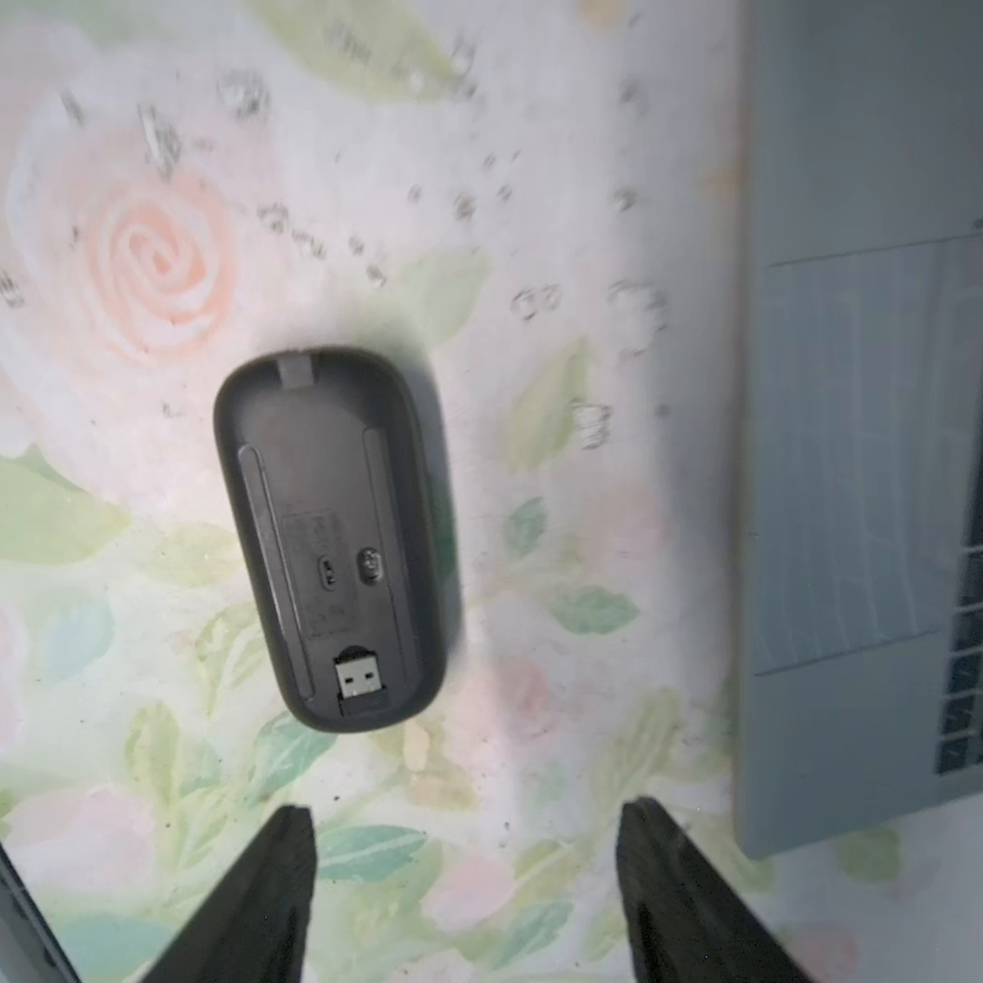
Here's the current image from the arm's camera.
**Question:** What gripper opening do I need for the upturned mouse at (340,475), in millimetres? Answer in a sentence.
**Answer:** The width of the upturned mouse at (340,475) is 66 millimetres.

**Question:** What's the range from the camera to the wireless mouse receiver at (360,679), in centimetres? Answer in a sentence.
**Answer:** The wireless mouse receiver at (360,679) appears at a camera distance of 16.8 centimetres.

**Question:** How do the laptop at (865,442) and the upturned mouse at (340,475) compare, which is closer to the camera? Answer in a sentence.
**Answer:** Looking at the laptop at (865,442) and the upturned mouse at (340,475), the camera sits closer to the upturned mouse.

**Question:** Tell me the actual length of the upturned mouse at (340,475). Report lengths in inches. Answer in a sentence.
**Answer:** The longest visible dimension of the upturned mouse at (340,475) is 4.3 inches.

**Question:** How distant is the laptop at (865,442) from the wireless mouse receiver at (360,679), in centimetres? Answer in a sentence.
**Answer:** distance from the wireless mouse receiver at (360,679) to the laptop at (865,442) is roughly 18.9 centimetres

